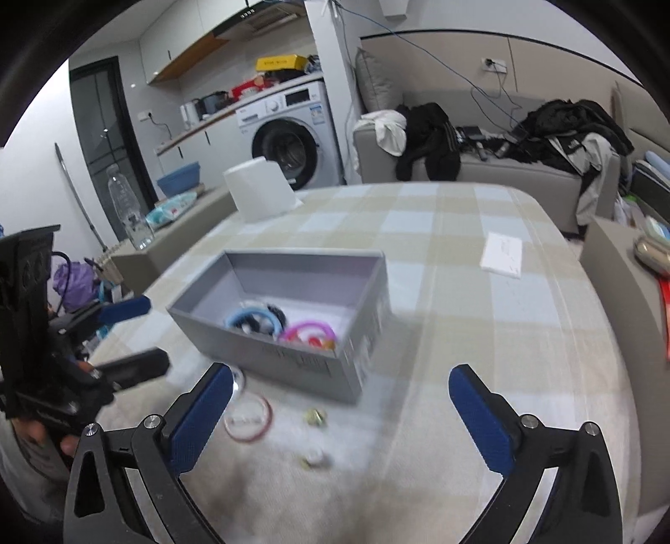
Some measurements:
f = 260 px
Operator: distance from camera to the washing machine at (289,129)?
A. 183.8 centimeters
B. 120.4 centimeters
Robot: B
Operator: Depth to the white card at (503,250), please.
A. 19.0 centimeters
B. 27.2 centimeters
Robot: B
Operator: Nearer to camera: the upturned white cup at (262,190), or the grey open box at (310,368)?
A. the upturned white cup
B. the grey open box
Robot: B
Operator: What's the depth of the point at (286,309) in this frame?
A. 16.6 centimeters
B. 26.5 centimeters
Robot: B
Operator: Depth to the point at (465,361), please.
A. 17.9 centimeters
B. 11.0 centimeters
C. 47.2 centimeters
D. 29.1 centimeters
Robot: A
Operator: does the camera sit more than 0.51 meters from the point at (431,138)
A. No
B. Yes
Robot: B
